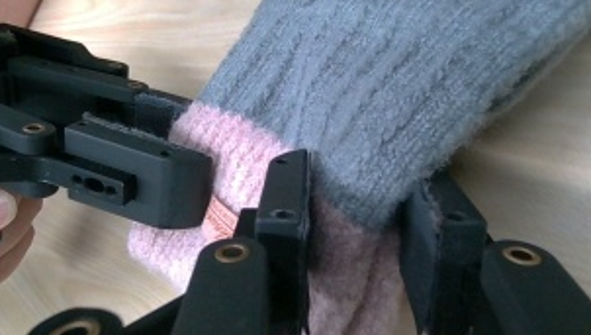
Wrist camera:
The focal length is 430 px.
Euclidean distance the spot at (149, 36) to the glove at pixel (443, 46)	0.206 meters
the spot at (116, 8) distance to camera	0.284 meters
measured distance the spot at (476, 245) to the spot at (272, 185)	0.038 meters
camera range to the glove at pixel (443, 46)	0.090 meters
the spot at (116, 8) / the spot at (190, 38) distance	0.093 meters
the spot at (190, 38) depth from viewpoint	0.227 meters
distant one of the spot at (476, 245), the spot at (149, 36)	the spot at (149, 36)
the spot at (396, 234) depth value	0.094 meters
